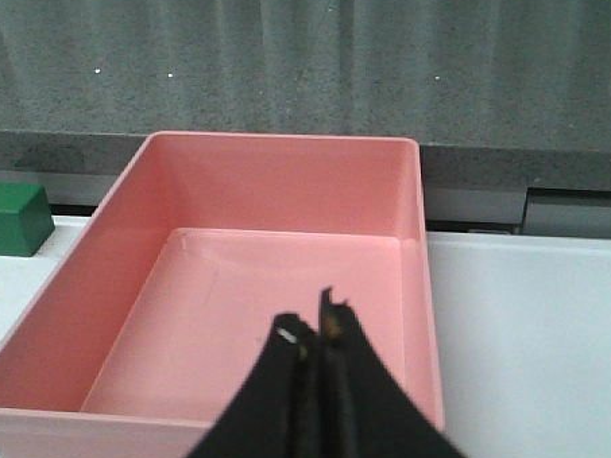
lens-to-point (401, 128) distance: 61.7cm
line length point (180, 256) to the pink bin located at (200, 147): 10.0cm
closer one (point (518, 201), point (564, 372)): Point (564, 372)
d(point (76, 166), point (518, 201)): 42.0cm
